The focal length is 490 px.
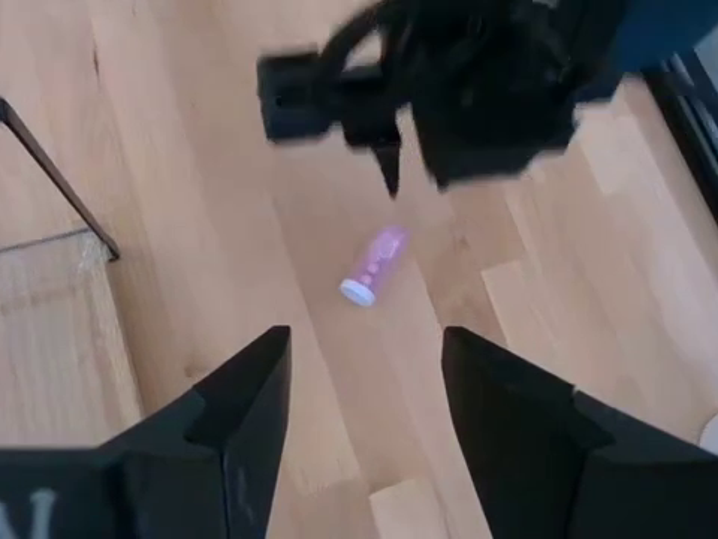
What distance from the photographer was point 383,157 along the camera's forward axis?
0.284m

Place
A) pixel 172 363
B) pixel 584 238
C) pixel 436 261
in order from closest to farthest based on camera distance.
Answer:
pixel 172 363 → pixel 436 261 → pixel 584 238

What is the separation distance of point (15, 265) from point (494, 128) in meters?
0.280

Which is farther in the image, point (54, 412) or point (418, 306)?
point (418, 306)

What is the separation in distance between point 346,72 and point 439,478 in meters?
0.278

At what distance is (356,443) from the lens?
34.4cm

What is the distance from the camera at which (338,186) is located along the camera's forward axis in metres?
0.386

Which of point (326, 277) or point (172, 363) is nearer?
point (172, 363)

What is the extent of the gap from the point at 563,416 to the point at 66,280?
29.9cm

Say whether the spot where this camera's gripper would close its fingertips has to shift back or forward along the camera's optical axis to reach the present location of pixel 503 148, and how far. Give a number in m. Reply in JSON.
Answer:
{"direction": "forward", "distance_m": 0.086}

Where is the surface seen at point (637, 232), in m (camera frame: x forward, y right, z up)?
(0.436, 0.242, 0.032)

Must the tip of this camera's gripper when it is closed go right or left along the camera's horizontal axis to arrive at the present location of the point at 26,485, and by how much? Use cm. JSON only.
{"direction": "left", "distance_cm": 2.8}

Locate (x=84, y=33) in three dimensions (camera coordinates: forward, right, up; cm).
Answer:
(36.8, -21.7, 18.6)

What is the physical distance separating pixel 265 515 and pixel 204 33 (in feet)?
1.322

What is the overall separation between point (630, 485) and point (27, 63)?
0.449m

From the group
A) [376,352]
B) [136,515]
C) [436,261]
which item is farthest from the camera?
[436,261]

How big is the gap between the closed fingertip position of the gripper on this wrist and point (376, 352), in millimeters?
256

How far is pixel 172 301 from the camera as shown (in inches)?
13.33

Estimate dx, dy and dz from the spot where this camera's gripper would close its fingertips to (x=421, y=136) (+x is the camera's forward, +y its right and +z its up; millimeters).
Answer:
(100, 22, 75)

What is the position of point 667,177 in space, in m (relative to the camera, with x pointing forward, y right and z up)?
(0.456, 0.280, 0.084)

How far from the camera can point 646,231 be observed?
0.438m

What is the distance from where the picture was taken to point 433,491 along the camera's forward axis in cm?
34.8

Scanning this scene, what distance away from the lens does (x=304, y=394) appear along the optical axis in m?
0.344

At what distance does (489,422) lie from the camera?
9.0 cm

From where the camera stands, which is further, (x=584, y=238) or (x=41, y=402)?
(x=584, y=238)

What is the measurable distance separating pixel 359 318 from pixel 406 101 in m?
0.182

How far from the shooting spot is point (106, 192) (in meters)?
0.345
